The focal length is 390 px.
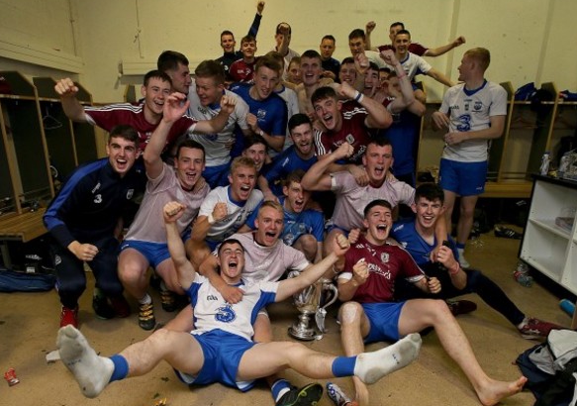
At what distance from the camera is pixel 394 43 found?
3803mm

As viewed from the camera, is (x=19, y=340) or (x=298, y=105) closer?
(x=19, y=340)

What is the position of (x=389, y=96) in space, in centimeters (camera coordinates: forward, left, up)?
(300, -78, 82)

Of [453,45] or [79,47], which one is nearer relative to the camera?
[453,45]

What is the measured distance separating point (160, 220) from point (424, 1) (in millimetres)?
4051

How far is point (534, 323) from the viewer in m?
2.11

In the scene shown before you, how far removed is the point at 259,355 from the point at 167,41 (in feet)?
14.4

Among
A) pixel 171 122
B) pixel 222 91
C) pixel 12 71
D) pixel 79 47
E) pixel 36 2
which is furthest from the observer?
pixel 79 47

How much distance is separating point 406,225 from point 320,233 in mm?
527

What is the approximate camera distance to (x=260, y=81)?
2.69 metres

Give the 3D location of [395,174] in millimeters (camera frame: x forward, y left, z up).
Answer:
(2986, -825, 217)

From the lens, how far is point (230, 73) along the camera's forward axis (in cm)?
376

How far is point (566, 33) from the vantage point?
14.7 feet

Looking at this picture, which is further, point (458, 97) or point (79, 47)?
point (79, 47)

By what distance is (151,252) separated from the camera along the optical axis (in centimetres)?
229

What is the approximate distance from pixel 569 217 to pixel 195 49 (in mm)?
4272

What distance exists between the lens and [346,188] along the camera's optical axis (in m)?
2.42

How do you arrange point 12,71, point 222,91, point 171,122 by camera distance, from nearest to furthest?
point 171,122, point 222,91, point 12,71

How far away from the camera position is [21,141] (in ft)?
11.2

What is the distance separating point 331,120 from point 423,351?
4.95 ft

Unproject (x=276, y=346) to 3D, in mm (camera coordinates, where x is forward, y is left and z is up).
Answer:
(1535, 48, -574)

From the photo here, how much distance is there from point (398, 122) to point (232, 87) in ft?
4.33

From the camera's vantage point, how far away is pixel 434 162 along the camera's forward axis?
15.8ft
